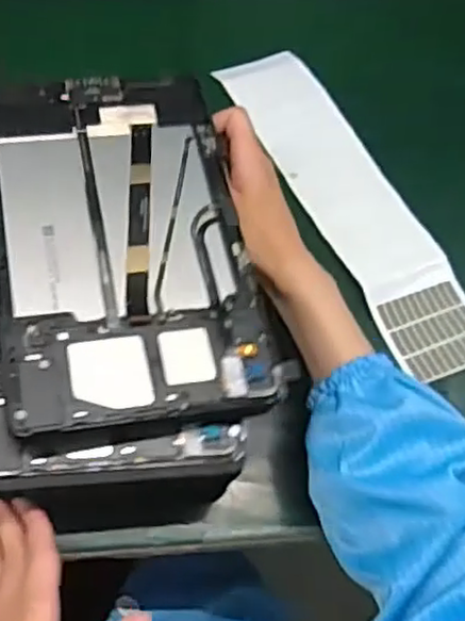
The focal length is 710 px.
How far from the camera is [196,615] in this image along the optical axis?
0.586 m

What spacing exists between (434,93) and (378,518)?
35.9 centimetres

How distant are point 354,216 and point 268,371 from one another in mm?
219

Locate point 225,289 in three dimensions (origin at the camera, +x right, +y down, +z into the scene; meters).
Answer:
(-0.006, -0.013, 0.428)

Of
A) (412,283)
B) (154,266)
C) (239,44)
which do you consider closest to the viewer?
(154,266)

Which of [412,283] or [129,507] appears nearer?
[129,507]

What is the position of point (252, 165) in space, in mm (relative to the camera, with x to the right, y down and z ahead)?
(12, -102, 505)

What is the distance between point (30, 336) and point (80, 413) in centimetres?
5.2

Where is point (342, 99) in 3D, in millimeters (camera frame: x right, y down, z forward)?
(94, -188, 649)

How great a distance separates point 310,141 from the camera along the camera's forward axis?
0.608 m

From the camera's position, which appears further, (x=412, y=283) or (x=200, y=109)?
(x=412, y=283)

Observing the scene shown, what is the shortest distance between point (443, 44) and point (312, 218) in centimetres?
17.7

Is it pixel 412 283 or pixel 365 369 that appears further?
pixel 412 283

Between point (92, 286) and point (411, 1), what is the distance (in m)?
0.385

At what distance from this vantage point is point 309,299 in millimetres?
481

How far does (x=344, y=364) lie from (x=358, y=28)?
13.09 inches

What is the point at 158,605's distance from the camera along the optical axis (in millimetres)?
583

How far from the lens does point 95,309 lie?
40.2 cm

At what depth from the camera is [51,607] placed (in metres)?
0.367

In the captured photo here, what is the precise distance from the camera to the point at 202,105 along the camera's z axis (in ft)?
1.592

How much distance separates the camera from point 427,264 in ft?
1.890

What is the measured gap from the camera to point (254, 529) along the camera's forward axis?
47.4 cm

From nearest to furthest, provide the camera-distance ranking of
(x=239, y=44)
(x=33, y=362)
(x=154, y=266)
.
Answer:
(x=33, y=362)
(x=154, y=266)
(x=239, y=44)
